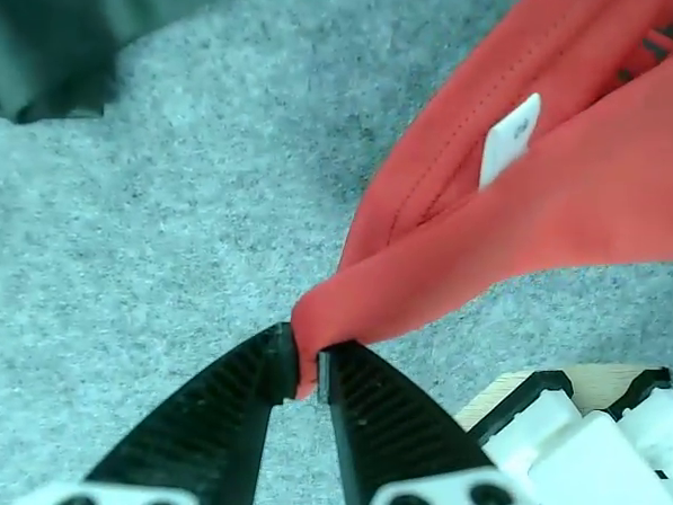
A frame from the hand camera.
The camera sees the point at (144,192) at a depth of 5.9 inches.
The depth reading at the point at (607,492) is 7.8 inches.
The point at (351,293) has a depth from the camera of 5.4 inches.
